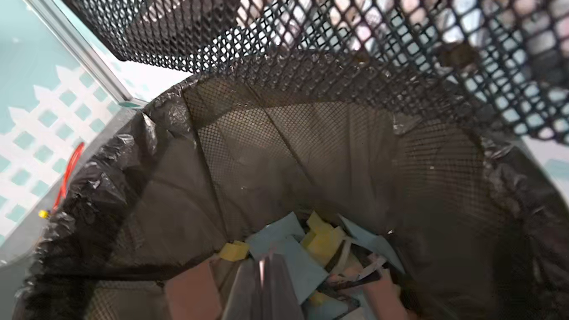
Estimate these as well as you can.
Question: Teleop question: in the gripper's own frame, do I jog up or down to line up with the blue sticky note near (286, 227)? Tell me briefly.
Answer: Move down.

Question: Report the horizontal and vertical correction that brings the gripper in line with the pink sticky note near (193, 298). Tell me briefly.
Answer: 6.9 cm left and 18.5 cm down should do it.

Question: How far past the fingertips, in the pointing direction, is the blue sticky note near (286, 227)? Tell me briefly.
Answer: Approximately 22.2 cm.

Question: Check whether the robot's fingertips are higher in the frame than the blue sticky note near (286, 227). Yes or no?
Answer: No.

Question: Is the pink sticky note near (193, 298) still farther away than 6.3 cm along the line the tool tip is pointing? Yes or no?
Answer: yes

